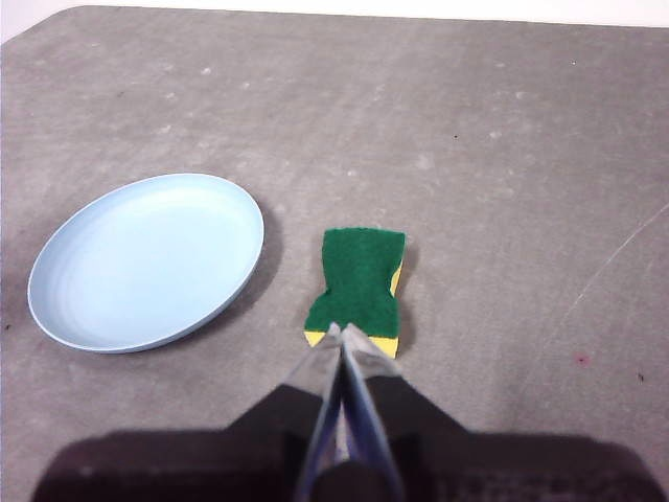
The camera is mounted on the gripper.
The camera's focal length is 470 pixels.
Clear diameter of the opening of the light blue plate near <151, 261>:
188 mm
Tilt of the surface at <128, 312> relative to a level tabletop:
3°
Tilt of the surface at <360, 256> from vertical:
81°
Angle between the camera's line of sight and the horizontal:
48°
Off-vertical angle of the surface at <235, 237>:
72°
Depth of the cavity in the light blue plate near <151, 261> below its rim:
21 mm
